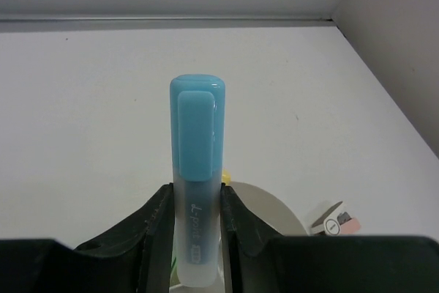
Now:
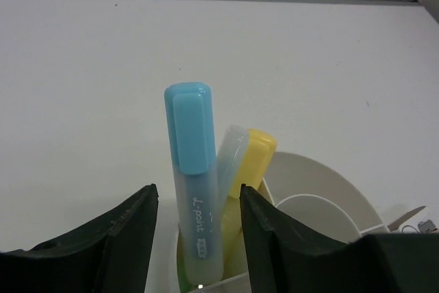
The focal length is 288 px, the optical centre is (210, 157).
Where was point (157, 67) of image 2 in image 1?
[114, 100]
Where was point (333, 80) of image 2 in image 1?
[268, 99]
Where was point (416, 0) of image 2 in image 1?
[331, 19]
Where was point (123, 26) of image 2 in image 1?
[76, 60]
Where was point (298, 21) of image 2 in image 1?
[235, 45]
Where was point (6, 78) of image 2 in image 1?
out of view
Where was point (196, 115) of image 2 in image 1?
moved
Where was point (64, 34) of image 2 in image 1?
[18, 71]
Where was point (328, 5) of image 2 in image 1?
[260, 27]
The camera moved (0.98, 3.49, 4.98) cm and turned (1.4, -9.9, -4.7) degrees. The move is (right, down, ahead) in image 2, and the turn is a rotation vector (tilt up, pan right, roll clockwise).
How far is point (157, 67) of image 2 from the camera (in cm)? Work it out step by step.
Match in image 1: (114, 100)
Lens distortion: small
Corrected for the turn = (114, 100) rotated by (-1.4, 9.9, 4.7) degrees = (171, 104)
Parallax in y = 104 - 67 = 37 px
Pixels from centre = 104 - 157 = -53 px
Depth = (focal length * move down - pixels from centre * move ahead) / parallax = (288 * 3.49 - (-53) * 4.98) / 37 = (1005.12 - (-263.94)) / 37 = 1269.06 / 37 = 34.3 cm
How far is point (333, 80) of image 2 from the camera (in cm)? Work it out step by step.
Match in image 1: (268, 99)
Lens distortion: small
Corrected for the turn = (268, 99) rotated by (-1.4, 9.9, 4.7) degrees = (326, 111)
Parallax in y = 111 - 80 = 31 px
Pixels from centre = 111 - 157 = -46 px
Depth = (focal length * move down - pixels from centre * move ahead) / parallax = (288 * 3.49 - (-46) * 4.98) / 31 = (1005.12 - (-229.08)) / 31 = 1234.2 / 31 = 39.8 cm
